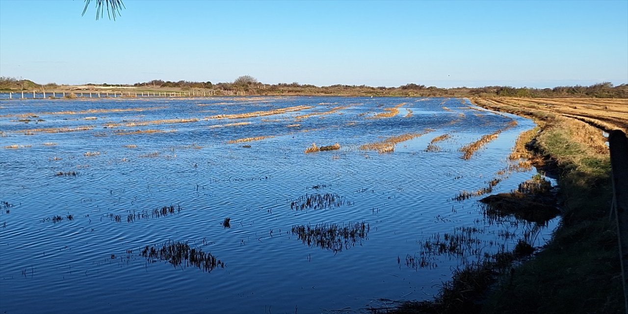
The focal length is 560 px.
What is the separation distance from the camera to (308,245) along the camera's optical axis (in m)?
12.5

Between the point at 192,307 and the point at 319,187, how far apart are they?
11015mm

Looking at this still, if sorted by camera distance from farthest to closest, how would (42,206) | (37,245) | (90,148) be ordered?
(90,148)
(42,206)
(37,245)

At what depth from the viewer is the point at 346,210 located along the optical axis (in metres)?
16.1

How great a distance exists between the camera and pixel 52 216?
589 inches

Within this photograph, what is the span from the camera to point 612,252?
923 cm

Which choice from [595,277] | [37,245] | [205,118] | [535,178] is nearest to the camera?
[595,277]

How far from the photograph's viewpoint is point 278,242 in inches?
499

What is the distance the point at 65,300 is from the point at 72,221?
5.60m

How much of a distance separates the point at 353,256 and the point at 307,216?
383 centimetres

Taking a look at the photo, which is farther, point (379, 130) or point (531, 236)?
point (379, 130)

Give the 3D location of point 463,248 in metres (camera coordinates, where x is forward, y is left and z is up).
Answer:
(12.23, -3.30, -2.00)

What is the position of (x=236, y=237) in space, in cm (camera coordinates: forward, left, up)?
(1305, 182, -189)

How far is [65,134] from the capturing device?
131ft

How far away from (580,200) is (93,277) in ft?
38.6

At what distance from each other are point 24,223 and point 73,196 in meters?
3.76

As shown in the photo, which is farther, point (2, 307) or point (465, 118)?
point (465, 118)

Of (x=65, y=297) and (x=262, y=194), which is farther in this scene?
(x=262, y=194)

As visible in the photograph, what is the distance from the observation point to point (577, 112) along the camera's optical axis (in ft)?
196

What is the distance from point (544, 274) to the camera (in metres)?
9.31

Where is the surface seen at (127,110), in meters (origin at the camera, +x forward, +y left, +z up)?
(75.38, 25.26, 6.29)

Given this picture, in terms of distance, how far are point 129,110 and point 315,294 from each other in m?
72.3

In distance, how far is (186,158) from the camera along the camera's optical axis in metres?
27.5
